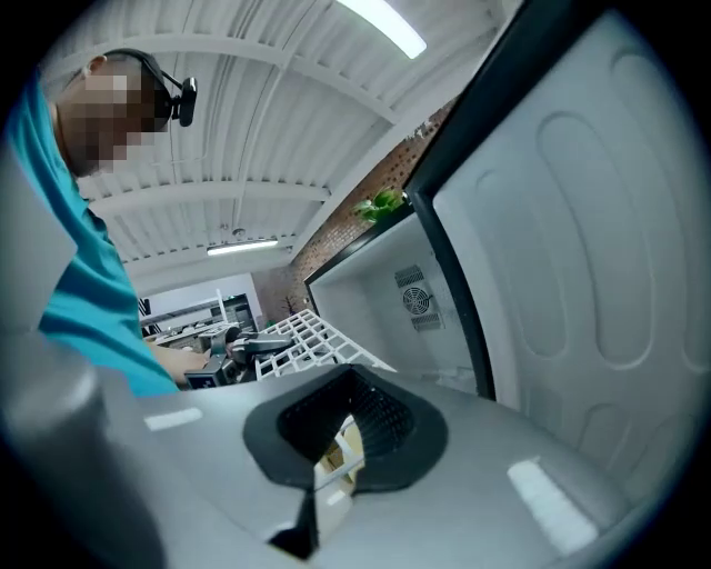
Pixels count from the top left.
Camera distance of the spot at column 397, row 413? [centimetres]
around 6.4 centimetres

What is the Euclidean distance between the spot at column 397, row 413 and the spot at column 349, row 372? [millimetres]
around 39 millimetres

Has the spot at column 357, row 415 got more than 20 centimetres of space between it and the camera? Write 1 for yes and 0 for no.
0

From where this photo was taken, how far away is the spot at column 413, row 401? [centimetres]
around 6.3 centimetres

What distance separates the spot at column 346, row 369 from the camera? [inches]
around 3.8 inches

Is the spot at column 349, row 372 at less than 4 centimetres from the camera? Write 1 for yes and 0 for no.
0

